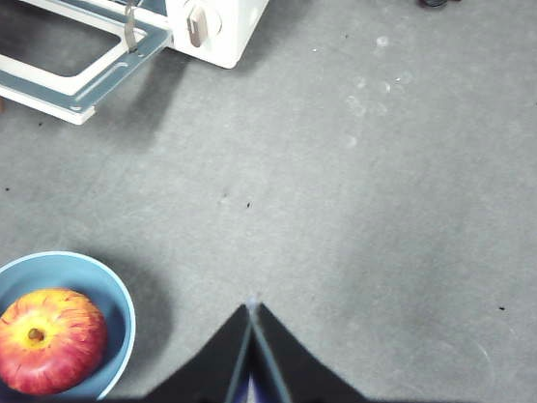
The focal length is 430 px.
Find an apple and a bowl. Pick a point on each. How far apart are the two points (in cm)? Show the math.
Apple: pixel (49, 335), depth ≈ 29.6 cm
Bowl: pixel (75, 271), depth ≈ 34.5 cm
Difference in the image plane ≈ 3.9 cm
Depth difference = 34.5 - 29.6 = 4.9 cm
Distance = sqrt(difference in the image plane^2 + depth difference^2) = sqrt(3.9^2 + 4.9^2) = 6.3 cm
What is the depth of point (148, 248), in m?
0.390
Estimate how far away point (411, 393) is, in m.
0.365
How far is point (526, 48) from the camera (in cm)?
51.4
